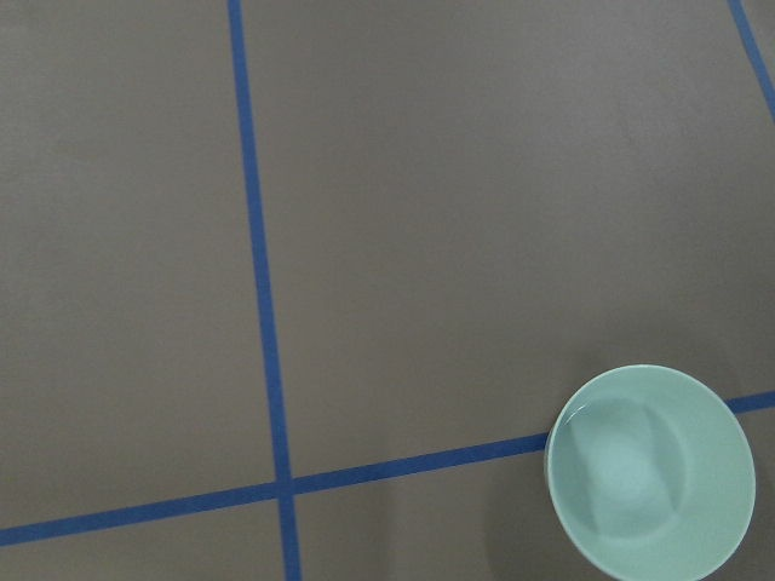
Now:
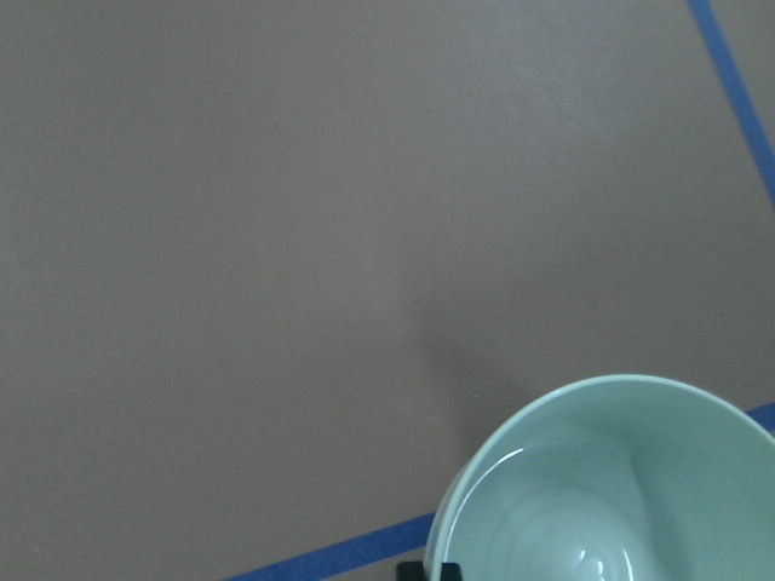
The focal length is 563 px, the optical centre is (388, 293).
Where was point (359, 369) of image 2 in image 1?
[569, 341]
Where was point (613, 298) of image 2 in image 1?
[706, 316]
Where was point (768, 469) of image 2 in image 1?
out of view
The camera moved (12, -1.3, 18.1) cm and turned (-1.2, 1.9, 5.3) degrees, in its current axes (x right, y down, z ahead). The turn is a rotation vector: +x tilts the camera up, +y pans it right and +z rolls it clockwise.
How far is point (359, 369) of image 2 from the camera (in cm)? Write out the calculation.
Same point in image 1: (569, 341)
Lens distortion: small
Without the rotation = (569, 341) rotated by (1.2, -1.9, -5.3) degrees = (551, 313)
Parallax in x = 551 - 359 = 192 px
Pixels from centre = 551 - 388 = 163 px
Depth = (focal length · move right - pixels from centre · move ahead) / parallax = (563 · 12 - 163 · 18.1) / 192 = (6756 - 2950.3) / 192 = 3805.7 / 192 = 19.8 cm
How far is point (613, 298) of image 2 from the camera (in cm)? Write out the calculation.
Same point in image 1: (706, 316)
Lens distortion: small
Without the rotation = (706, 316) rotated by (1.2, -1.9, -5.3) degrees = (682, 276)
Parallax in x = 682 - 613 = 69 px
Pixels from centre = 682 - 388 = 294 px
Depth = (focal length · move right - pixels from centre · move ahead) / parallax = (563 · 12 - 294 · 18.1) / 69 = (6756 - 5321.4) / 69 = 1434.6 / 69 = 20.8 cm
